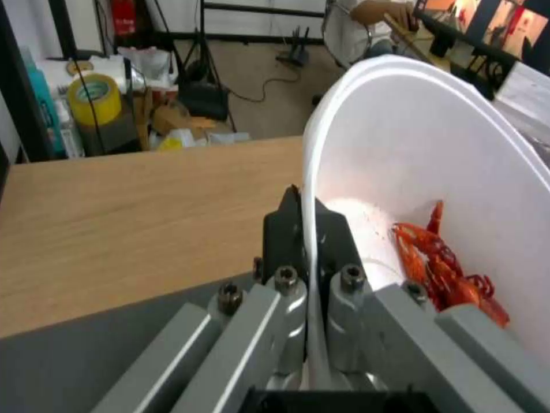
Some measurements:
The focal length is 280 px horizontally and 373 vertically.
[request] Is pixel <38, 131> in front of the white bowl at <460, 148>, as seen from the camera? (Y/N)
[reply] N.
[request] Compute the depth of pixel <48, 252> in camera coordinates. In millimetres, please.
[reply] Approximately 425 mm.
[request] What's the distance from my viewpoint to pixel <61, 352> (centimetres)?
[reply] Approximately 35.5 cm.
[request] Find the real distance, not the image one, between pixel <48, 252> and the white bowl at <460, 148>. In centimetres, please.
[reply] Approximately 53.7 cm.
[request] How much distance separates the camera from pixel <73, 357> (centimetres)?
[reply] Approximately 35.5 cm.
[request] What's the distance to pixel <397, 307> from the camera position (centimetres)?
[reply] Approximately 7.9 cm.
